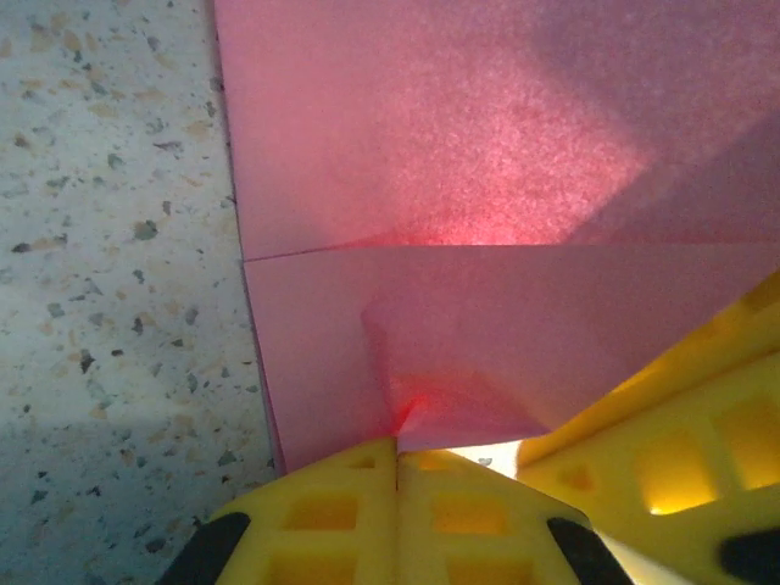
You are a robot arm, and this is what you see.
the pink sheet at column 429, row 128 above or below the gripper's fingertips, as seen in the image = above
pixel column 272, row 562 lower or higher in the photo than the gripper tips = lower
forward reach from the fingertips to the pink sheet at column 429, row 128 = 0.025 metres
